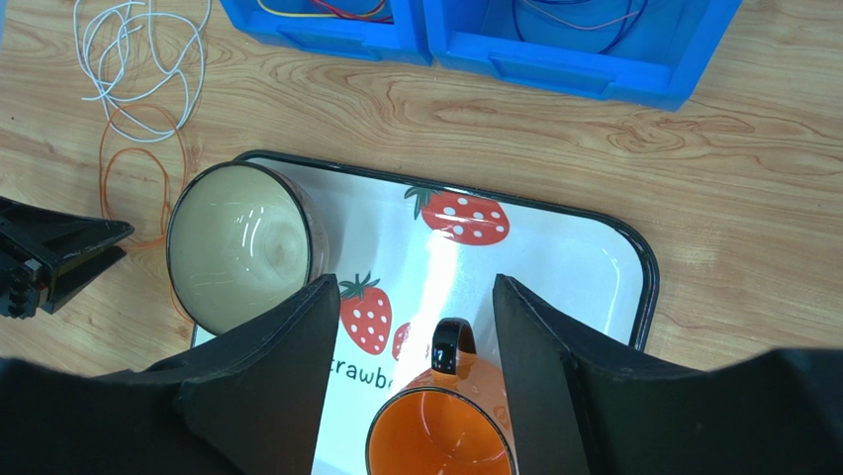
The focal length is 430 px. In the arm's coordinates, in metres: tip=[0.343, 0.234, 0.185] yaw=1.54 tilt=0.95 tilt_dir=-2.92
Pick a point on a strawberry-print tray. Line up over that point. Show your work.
Strawberry-print tray: at (425, 237)
Where the gripper would land: (494, 264)
Offset right in the picture ≈ -0.052 m
Offset up in the picture ≈ 0.020 m
Picture right, in the arm's axes = (cos(yaw), sin(yaw)) = (cos(1.54), sin(1.54)) = (0.031, 1.000)
Picture up, in the arm's axes = (-sin(yaw), cos(yaw)) = (-1.000, 0.031)
Move = offset right * picture right + offset up * picture up = -0.052 * (0.031, 1.000) + 0.020 * (-1.000, 0.031) = (-0.022, -0.051) m
New position = tip + move = (0.343, 0.234) + (-0.022, -0.051) = (0.321, 0.183) m
Length of the move = sqrt((-0.022)^2 + (-0.051)^2) = 0.056 m
Already lined up (within 0.02 m)? 0.056 >= 0.02, so no
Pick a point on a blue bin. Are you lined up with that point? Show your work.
Blue bin: at (648, 73)
Where the gripper would land: (494, 264)
Offset right in the picture ≈ 0.094 m
Offset up in the picture ≈ 0.105 m
Picture right, in the arm's axes = (cos(yaw), sin(yaw)) = (cos(1.54), sin(1.54)) = (0.031, 1.000)
Picture up, in the arm's axes = (-sin(yaw), cos(yaw)) = (-1.000, 0.031)
Move = offset right * picture right + offset up * picture up = 0.094 * (0.031, 1.000) + 0.105 * (-1.000, 0.031) = (-0.102, 0.097) m
New position = tip + move = (0.343, 0.234) + (-0.102, 0.097) = (0.241, 0.331) m
Length of the move = sqrt((-0.102)^2 + 0.097^2) = 0.141 m
Lined up (within 0.02 m)? 0.141 >= 0.02, so no
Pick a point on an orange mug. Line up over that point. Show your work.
Orange mug: at (440, 430)
Where the gripper would land: (494, 264)
Offset right in the picture ≈ -0.038 m
Offset up in the picture ≈ -0.121 m
Picture right, in the arm's axes = (cos(yaw), sin(yaw)) = (cos(1.54), sin(1.54)) = (0.031, 1.000)
Picture up, in the arm's axes = (-sin(yaw), cos(yaw)) = (-1.000, 0.031)
Move = offset right * picture right + offset up * picture up = -0.038 * (0.031, 1.000) + (-0.121) * (-1.000, 0.031) = (0.120, -0.042) m
New position = tip + move = (0.343, 0.234) + (0.120, -0.042) = (0.463, 0.192) m
Length of the move = sqrt(0.120^2 + (-0.042)^2) = 0.127 m
Already lined up (within 0.02 m)? 0.127 >= 0.02, so no
